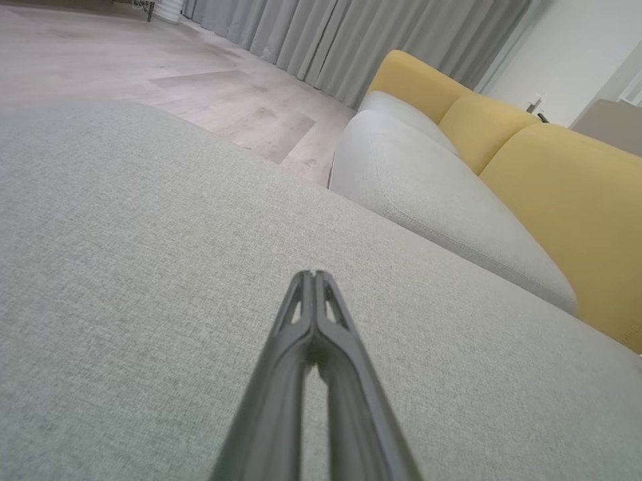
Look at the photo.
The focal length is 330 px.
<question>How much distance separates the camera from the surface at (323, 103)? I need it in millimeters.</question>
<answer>3004</answer>
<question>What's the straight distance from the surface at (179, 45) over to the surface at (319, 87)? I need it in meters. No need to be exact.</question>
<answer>1.57</answer>
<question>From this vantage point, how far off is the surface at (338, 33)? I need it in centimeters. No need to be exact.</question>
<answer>323</answer>
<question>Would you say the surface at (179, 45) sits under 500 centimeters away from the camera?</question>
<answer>yes</answer>
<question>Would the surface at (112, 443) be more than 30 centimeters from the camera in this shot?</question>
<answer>no</answer>
